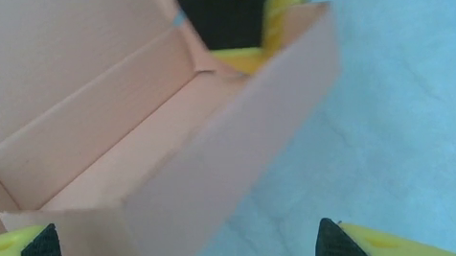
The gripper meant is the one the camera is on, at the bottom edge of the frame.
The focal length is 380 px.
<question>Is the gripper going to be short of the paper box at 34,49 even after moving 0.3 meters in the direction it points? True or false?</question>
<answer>False.</answer>
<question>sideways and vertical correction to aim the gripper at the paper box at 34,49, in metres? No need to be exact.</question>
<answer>0.08 left, then 0.01 up</answer>
